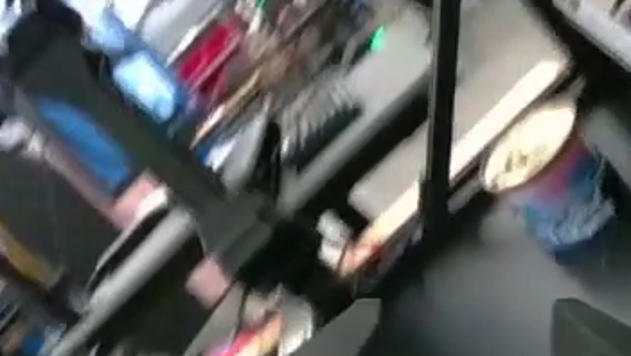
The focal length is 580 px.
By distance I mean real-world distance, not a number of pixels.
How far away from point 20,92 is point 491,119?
0.466 m

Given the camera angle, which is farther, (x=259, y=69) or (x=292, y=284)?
(x=259, y=69)

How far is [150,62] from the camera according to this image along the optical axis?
149.8cm

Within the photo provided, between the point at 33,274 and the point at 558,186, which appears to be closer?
the point at 558,186

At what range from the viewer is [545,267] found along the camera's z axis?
41.3 centimetres

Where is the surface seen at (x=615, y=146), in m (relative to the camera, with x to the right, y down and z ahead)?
(0.248, -0.027, 0.450)

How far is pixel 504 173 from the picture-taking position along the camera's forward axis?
0.417 metres

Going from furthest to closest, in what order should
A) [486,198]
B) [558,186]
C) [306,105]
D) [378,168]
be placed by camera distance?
1. [306,105]
2. [378,168]
3. [486,198]
4. [558,186]

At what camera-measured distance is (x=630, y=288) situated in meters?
0.331

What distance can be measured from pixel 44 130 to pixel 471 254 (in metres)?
0.673

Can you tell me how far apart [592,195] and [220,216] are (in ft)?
1.139

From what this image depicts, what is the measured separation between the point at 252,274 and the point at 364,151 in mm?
332

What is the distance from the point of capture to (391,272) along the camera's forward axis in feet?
1.909

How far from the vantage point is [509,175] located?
0.409 m

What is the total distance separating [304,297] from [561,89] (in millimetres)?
343

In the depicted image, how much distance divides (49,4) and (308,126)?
559 millimetres

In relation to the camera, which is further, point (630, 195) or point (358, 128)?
point (358, 128)

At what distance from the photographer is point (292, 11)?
3834mm

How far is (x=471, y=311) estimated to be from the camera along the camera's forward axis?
17.48 inches

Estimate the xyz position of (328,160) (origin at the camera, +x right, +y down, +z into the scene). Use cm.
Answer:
(2.2, -2.5, 87.8)

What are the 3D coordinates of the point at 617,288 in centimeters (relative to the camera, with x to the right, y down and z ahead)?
(19.1, 6.9, 33.9)

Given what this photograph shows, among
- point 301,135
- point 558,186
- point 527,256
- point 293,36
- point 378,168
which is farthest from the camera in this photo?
point 293,36

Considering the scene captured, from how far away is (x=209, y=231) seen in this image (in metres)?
0.585
